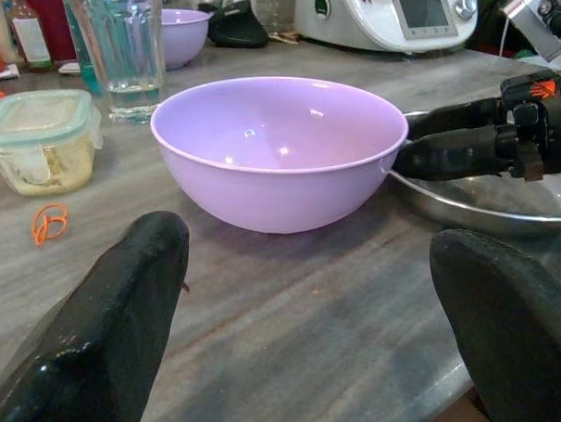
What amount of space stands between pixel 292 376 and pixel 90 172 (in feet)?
0.656

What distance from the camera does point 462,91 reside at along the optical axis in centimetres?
46.4

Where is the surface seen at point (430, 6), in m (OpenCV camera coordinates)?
(0.243, -0.331, 0.600)

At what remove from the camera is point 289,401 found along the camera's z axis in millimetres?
136

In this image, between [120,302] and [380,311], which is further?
[380,311]

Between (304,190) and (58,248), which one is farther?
(58,248)

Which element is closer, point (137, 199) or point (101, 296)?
point (101, 296)

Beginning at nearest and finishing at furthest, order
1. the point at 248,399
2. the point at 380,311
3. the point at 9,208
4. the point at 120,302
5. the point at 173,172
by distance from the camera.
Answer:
the point at 120,302, the point at 248,399, the point at 380,311, the point at 173,172, the point at 9,208

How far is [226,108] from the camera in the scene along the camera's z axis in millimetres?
264

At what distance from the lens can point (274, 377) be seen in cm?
14.3

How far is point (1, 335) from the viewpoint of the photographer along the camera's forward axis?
6.18 inches

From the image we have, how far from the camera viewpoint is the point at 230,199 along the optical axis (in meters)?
0.184

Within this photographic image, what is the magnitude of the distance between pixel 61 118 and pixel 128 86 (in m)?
0.109

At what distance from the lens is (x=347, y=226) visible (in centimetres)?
22.3

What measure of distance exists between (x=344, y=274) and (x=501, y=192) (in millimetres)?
142

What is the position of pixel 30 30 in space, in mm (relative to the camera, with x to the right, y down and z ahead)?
(-312, -225, 465)

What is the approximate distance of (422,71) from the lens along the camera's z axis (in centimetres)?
53.2

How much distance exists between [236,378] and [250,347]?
0.015 m

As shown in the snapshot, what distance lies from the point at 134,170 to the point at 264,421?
0.208m

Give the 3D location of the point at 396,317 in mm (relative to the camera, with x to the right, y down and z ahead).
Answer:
(53, 48, 168)

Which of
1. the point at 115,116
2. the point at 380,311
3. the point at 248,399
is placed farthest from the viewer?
the point at 115,116

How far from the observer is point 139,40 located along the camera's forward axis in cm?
33.1

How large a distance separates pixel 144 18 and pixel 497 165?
0.995 ft
